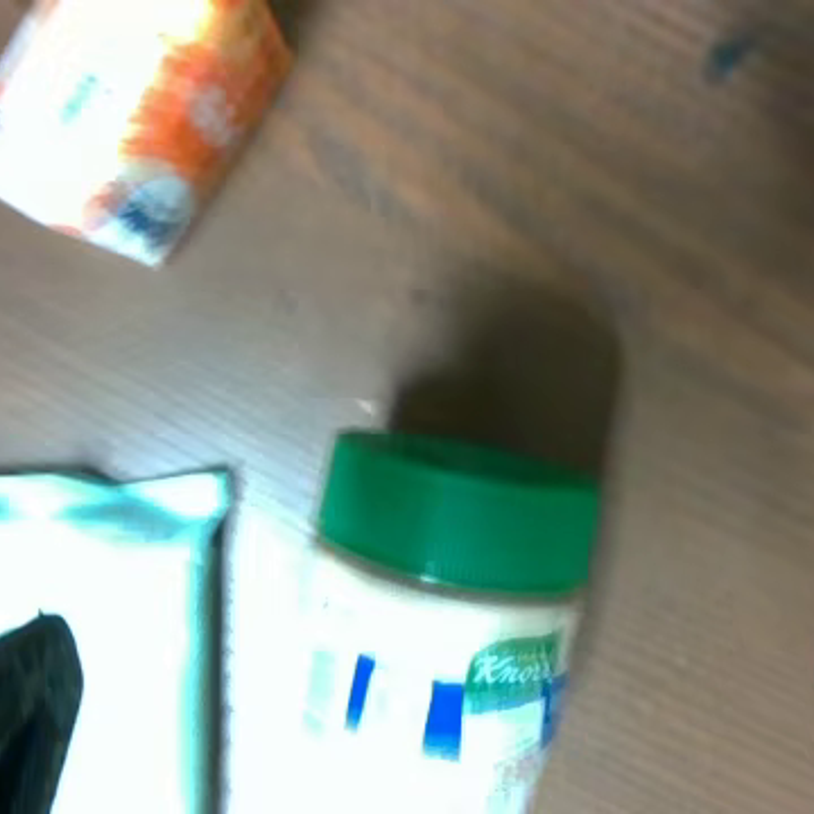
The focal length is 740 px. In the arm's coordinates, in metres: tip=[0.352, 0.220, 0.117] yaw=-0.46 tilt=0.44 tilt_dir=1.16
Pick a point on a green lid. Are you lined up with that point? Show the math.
Green lid: at (455, 512)
Spot straight below the gripper: (442, 576)
Gap right in the picture ≈ 0.002 m
Gap up in the picture ≈ 0.013 m
Picture right, in the arm's axes = (cos(yaw), sin(yaw)) = (cos(-0.46), sin(-0.46)) = (0.896, -0.444)
Picture up, in the arm's axes = (-sin(yaw), cos(yaw)) = (0.444, 0.896)
Move = gap right × picture right + gap up × picture up = 0.002 × (0.896, -0.444) + 0.013 × (0.444, 0.896) = (0.008, 0.011) m
Target = tip + move = (0.352, 0.220) + (0.008, 0.011) = (0.360, 0.231) m
Length of the move = √(0.008² + 0.011²) = 0.014 m
Lined up (within 0.02 m)? 0.014 < 0.02, so yes
